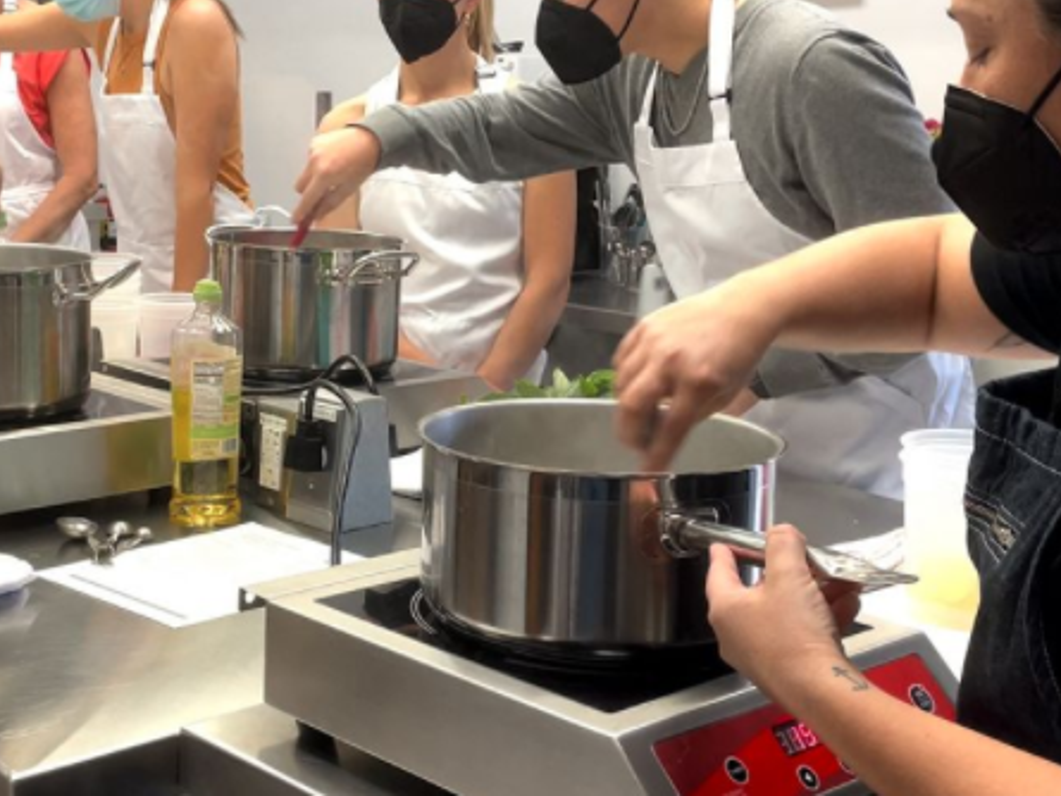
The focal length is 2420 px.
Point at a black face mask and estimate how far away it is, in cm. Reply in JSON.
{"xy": [1019, 172], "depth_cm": 157.9}
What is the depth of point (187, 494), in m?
2.394
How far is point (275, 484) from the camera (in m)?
2.425
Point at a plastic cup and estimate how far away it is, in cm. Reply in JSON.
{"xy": [938, 525], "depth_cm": 205.7}
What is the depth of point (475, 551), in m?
1.703
